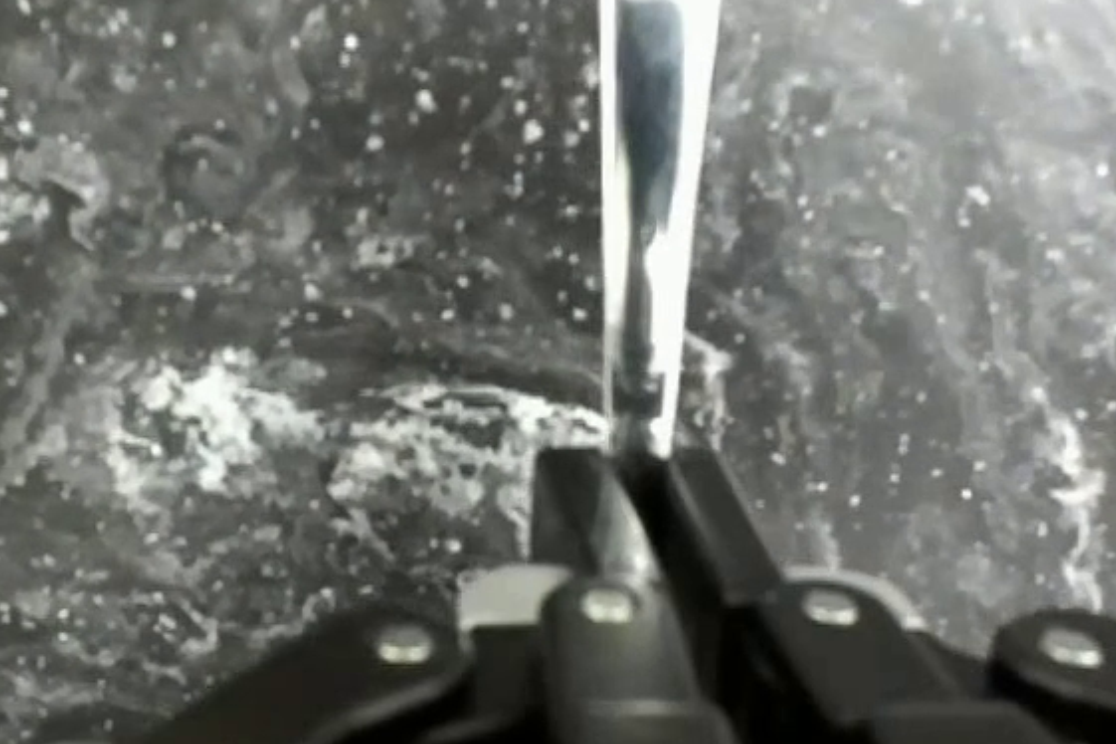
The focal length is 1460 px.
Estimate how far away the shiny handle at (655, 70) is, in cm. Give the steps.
Actual size ≈ 1.1 cm
Edges: (600, 67), (711, 73)
Size in the image = sqrt((711 - 600)^2 + (73 - 67)^2) = 111 px
Distance = focal length * actual size / size in the image = 1460 * 1.1 / 111 = 14.5 cm
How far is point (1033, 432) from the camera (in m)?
0.206
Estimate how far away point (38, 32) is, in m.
0.200
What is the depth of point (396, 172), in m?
0.202
